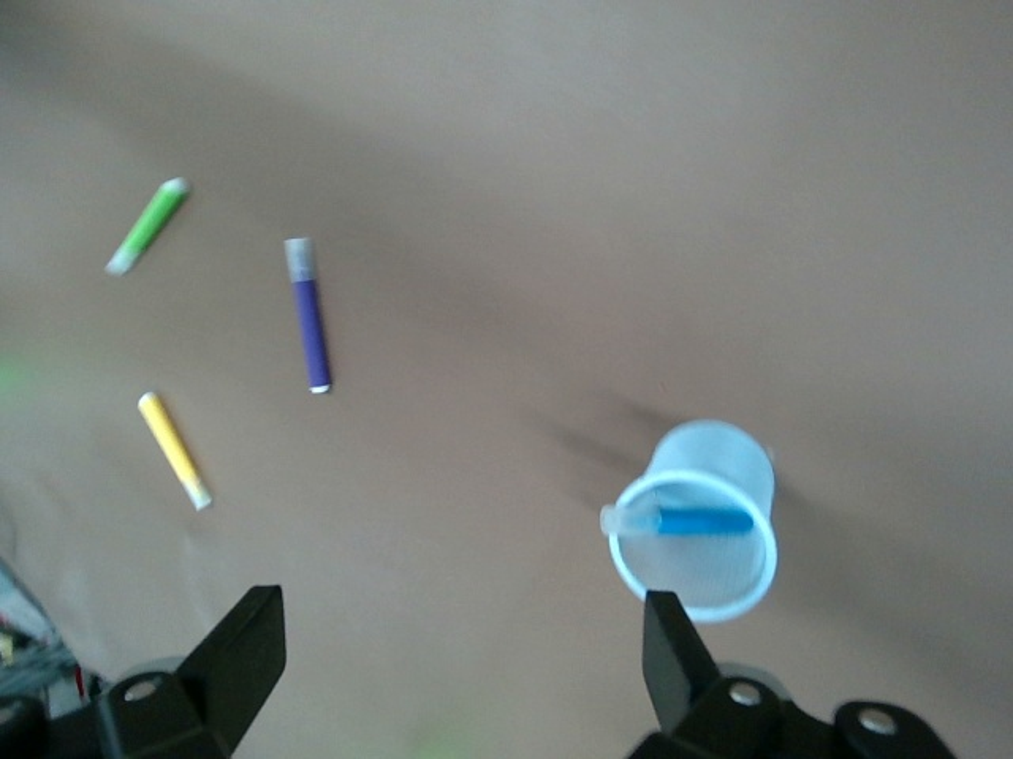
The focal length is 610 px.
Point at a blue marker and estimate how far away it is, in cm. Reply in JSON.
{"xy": [296, 249], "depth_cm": 51.0}
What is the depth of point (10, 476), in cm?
81.6
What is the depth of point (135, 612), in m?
0.769
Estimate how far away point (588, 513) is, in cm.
46.6
